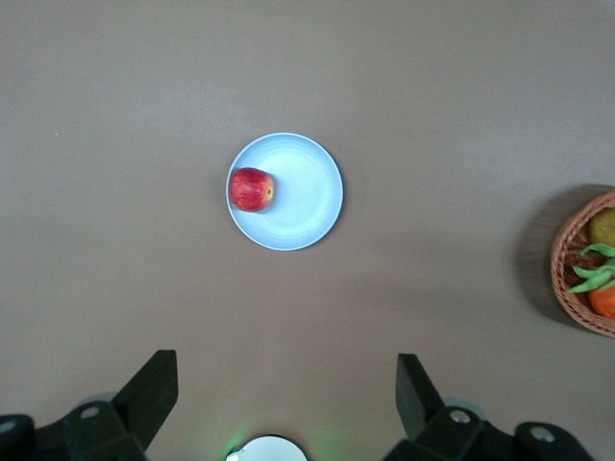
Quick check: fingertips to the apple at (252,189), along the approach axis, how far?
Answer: roughly 431mm
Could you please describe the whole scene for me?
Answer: A red apple rests on a light blue plate on a plain greyish-brown surface. At the right edge, a woven basket holding colourful produce-like items is partly in view. Two dark gripper fingers reach in from the bottom, with a white rounded object between them at the edge.
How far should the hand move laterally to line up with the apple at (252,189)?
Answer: left: 82mm
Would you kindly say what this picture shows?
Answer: It shows a red apple on a light blue plate, with a partly visible woven basket to the right and dark gripper fingers at the bottom.
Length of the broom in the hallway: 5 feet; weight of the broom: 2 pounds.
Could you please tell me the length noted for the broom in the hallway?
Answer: The broom's length is given as 5 feet.
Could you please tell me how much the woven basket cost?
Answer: I can't tell from the photo.
